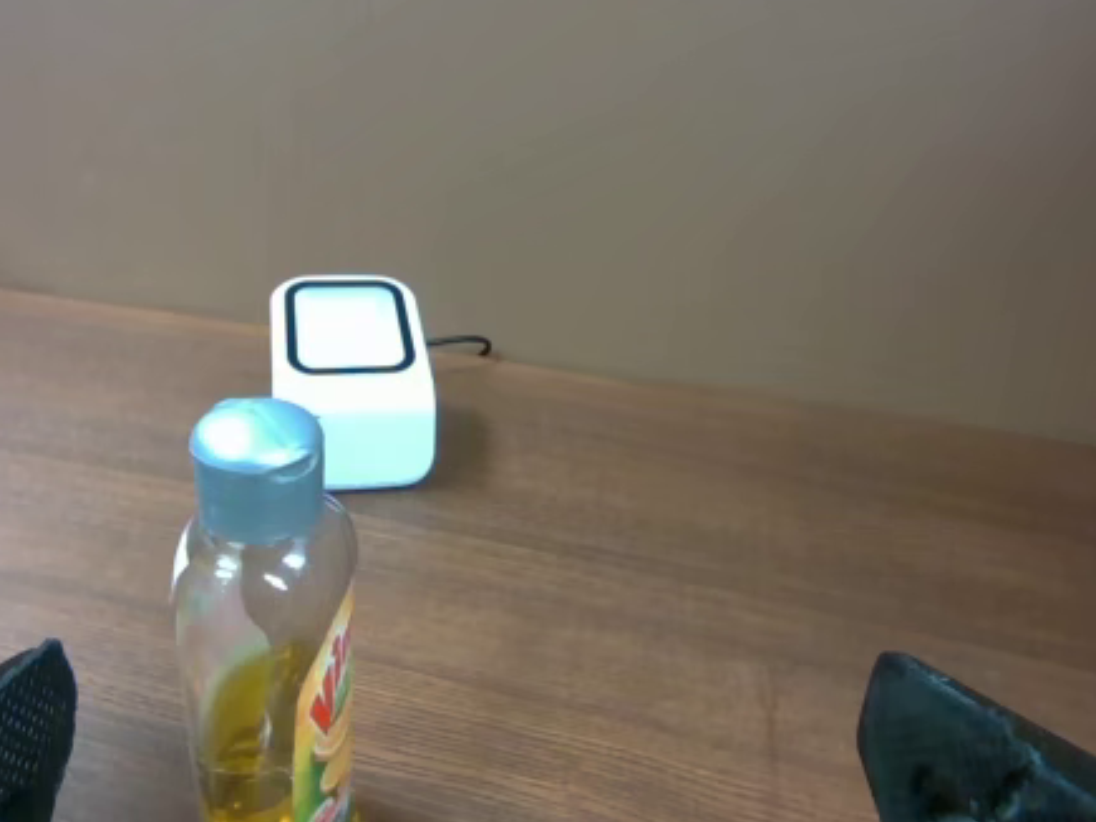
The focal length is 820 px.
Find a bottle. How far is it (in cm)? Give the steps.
Position in the image: (265, 581)
Edge pixels: (177, 624), (349, 621)
Apparent size = sqrt((349 - 177)^2 + (624 - 621)^2) = 172 px
Real size: about 4.2 cm
Distance from the camera = focal length * real size / apparent size = 820 * 4.2 / 172 = 20.0 cm
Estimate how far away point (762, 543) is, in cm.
44.2
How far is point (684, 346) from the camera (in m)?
0.613
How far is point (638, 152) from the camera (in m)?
0.560
